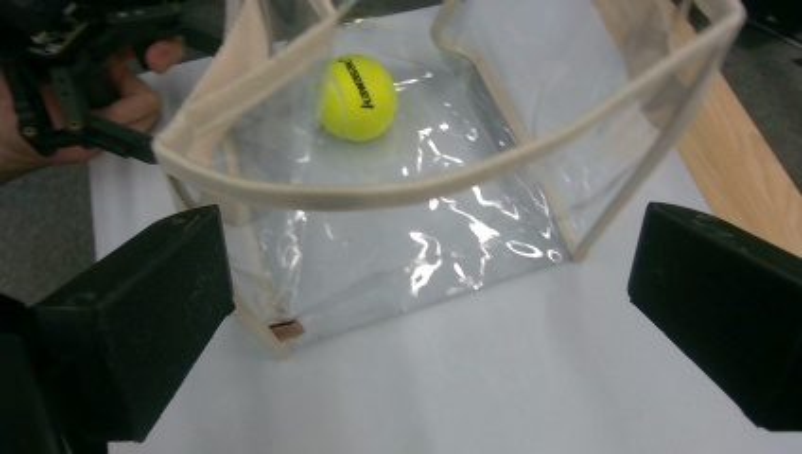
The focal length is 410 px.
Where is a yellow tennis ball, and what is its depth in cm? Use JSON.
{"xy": [360, 99], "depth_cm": 32.5}
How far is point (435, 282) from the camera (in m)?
0.324
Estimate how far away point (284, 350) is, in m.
0.295
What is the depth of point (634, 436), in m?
0.288
